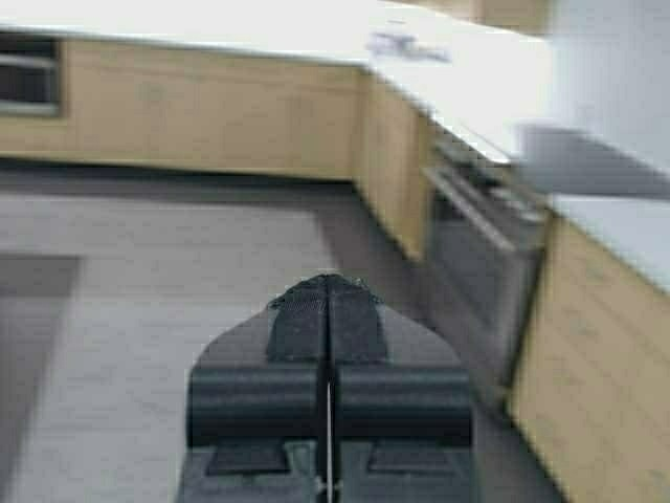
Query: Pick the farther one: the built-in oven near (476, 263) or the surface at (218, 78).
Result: surface at (218, 78)
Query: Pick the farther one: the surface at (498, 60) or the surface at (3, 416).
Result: surface at (498, 60)
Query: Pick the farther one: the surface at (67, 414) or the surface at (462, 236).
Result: surface at (462, 236)
